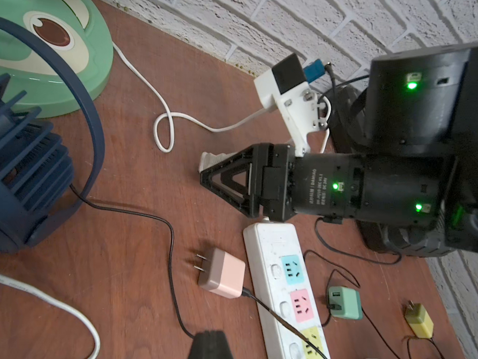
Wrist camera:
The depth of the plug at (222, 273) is 0.26 m.
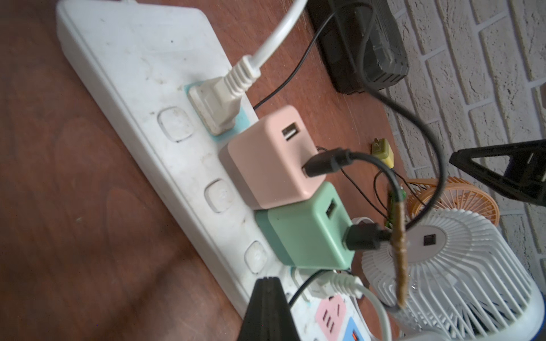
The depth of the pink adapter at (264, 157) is 0.09 m.
